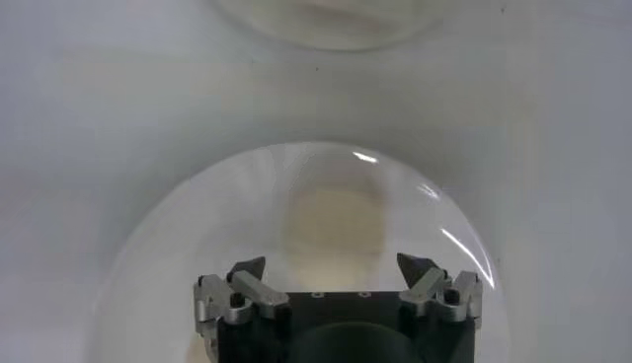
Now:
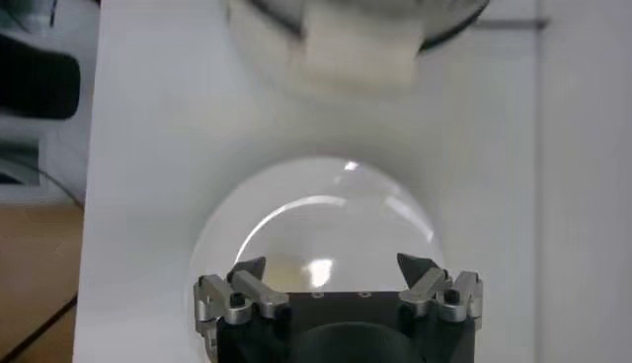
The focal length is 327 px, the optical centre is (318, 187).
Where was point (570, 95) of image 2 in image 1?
out of view
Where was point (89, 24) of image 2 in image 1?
out of view
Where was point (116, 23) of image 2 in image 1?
out of view
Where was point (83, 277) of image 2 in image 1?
out of view
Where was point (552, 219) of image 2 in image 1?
out of view
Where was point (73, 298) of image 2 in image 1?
hidden
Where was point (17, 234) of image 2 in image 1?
out of view
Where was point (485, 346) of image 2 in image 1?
out of view
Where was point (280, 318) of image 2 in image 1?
on the gripper
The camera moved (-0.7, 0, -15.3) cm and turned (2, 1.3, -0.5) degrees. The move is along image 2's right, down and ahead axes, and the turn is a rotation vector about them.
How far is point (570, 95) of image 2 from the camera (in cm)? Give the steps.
Same point in image 1: out of view, so can't triangulate
Estimated depth ~ 47.2 cm
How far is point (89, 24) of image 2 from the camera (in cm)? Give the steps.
Same point in image 1: out of view, so can't triangulate
Estimated depth ~ 79.8 cm
